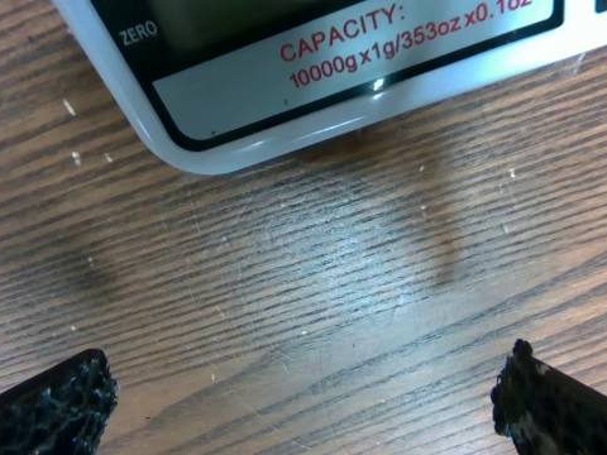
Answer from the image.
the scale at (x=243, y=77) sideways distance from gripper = left by 1.1 cm
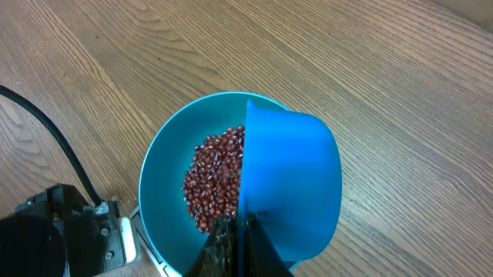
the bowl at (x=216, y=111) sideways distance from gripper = left by 2.9 cm
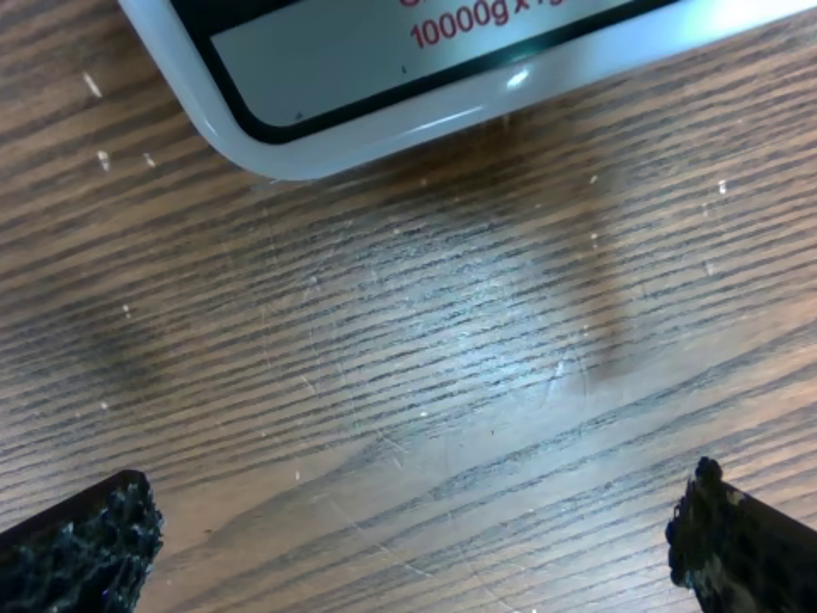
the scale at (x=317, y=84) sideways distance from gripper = left by 1.2 cm
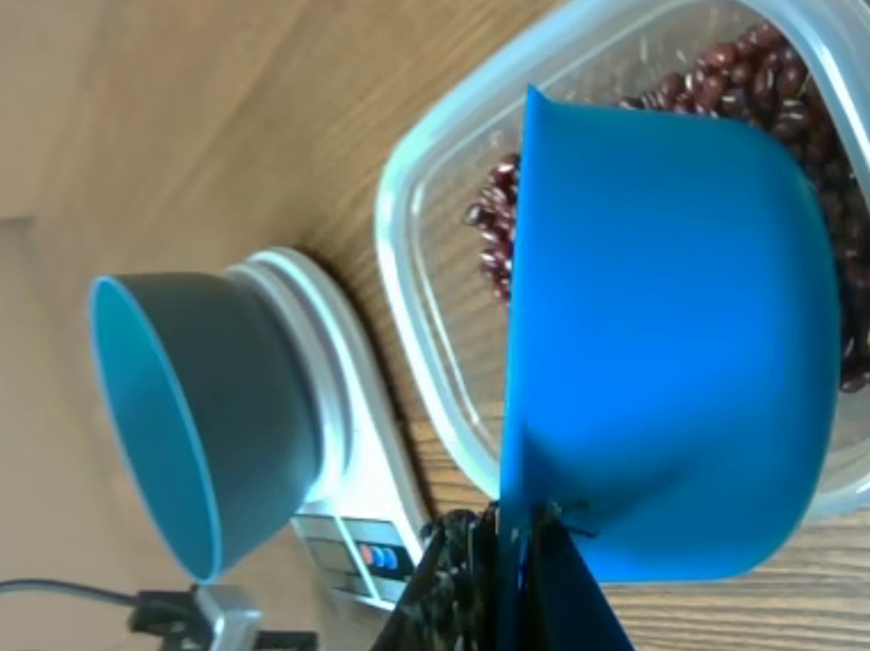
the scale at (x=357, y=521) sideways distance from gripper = left by 9.5 cm
